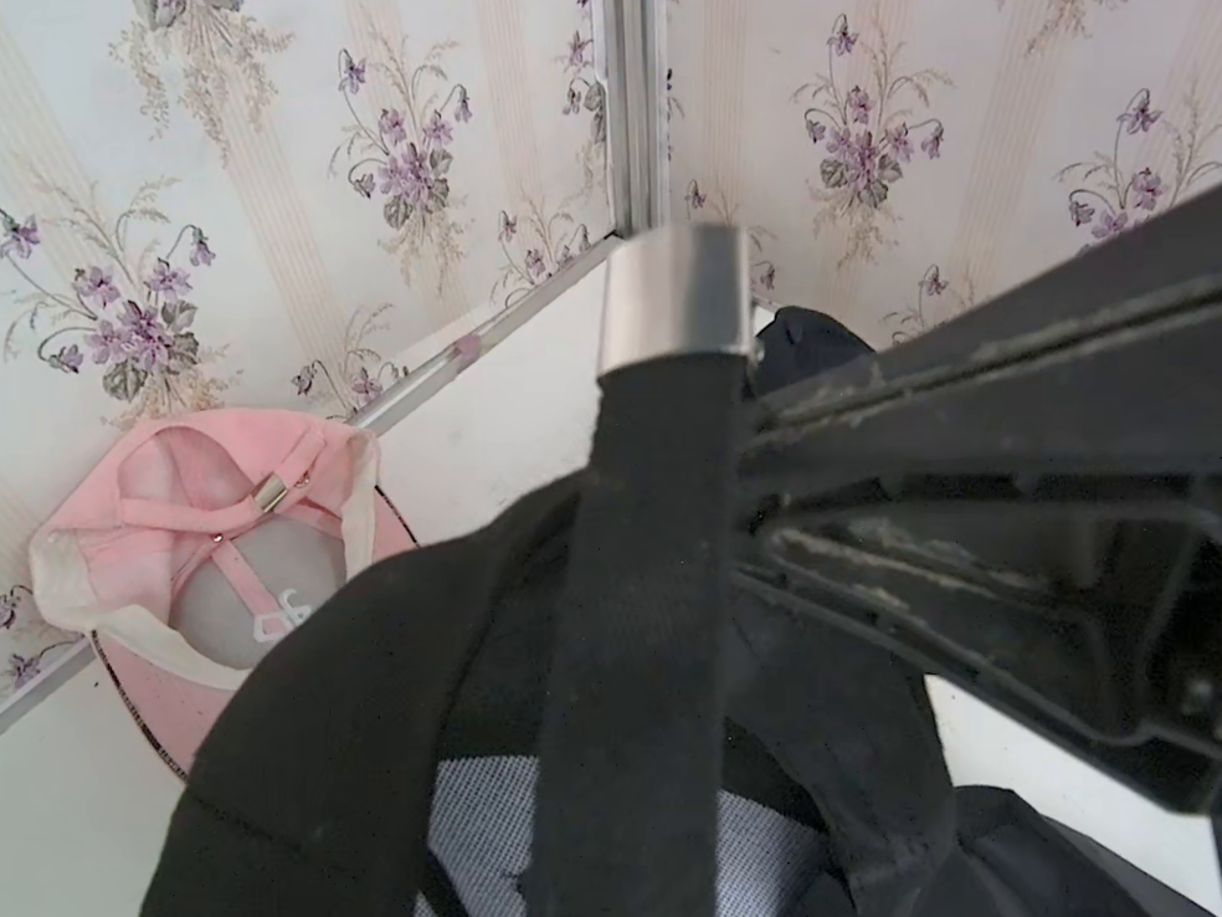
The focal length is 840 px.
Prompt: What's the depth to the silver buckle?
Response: 9.8 centimetres.

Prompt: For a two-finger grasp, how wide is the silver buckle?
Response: 1.7 centimetres.

